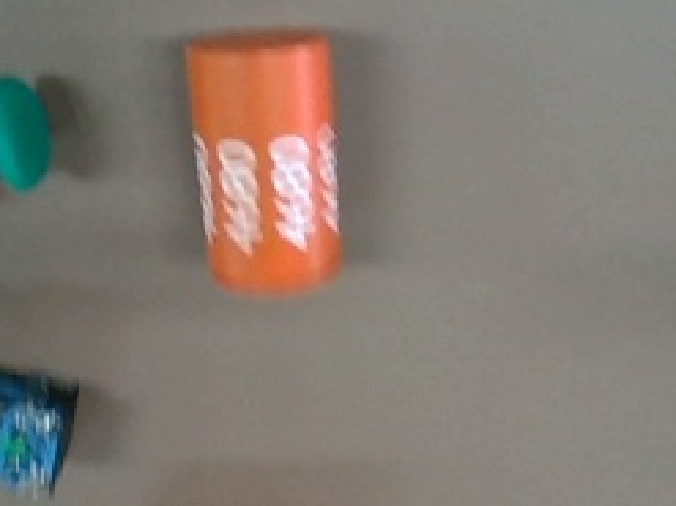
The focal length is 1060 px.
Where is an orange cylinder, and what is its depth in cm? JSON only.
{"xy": [258, 83], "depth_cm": 32.9}
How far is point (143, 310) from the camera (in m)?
0.400
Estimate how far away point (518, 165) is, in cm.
37.2
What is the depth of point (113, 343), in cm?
40.6
